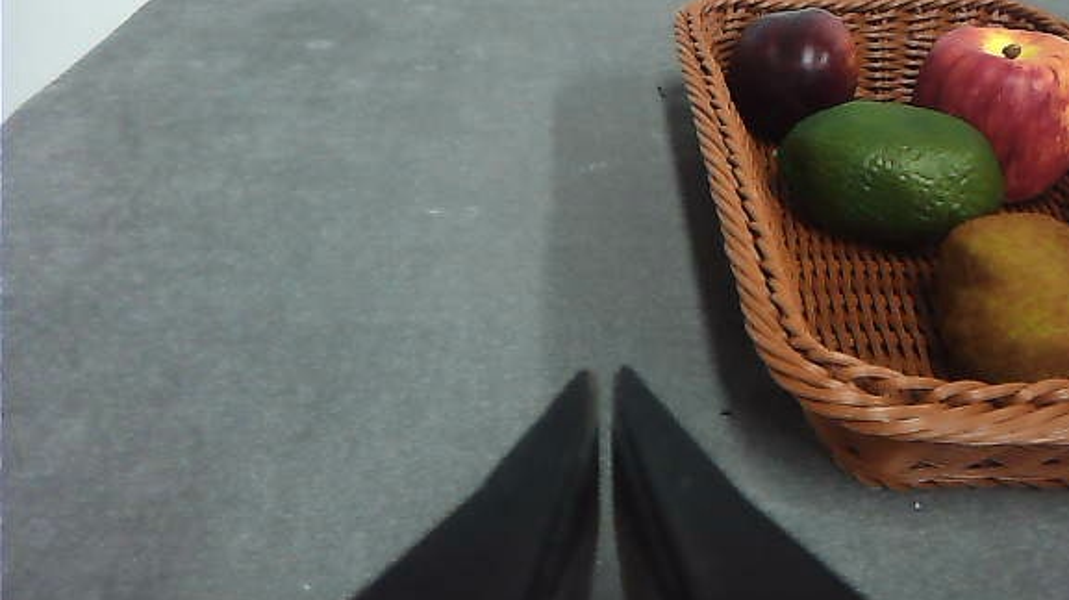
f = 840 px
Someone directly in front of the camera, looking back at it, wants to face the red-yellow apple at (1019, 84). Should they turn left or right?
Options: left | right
left
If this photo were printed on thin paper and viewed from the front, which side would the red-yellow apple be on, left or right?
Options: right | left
right
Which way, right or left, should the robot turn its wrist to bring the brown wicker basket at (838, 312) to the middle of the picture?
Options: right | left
right
